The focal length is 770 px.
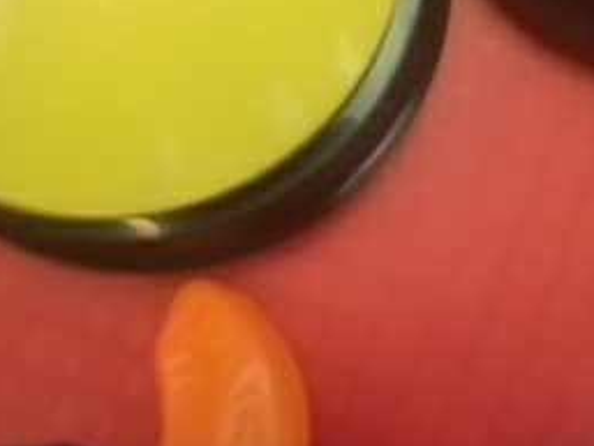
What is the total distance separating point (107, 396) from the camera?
124mm

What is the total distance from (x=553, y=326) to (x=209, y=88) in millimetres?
70

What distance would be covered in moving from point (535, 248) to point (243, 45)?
61mm

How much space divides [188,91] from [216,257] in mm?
32

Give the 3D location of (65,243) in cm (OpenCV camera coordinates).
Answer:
(-3.2, 0.3, 11.0)

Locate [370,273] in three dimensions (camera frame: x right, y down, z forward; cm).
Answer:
(1.2, 0.8, 12.3)

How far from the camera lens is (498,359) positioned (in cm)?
12.3

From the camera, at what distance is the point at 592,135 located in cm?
12.1

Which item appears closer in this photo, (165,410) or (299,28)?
(299,28)

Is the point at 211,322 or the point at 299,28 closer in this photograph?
the point at 299,28

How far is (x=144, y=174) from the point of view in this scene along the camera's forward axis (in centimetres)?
9.0

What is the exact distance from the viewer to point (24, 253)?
4.87 inches

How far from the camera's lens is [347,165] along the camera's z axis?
0.11 metres

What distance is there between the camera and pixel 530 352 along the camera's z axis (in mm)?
122

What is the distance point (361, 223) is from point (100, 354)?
4.5 centimetres

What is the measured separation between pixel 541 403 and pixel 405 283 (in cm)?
3.1

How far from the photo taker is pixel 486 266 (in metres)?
0.12

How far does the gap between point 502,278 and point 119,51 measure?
0.07m

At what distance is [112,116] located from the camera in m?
0.09

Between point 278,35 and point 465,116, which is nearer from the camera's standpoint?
point 278,35

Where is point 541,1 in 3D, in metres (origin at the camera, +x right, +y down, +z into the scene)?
(0.036, -0.033, 0.108)
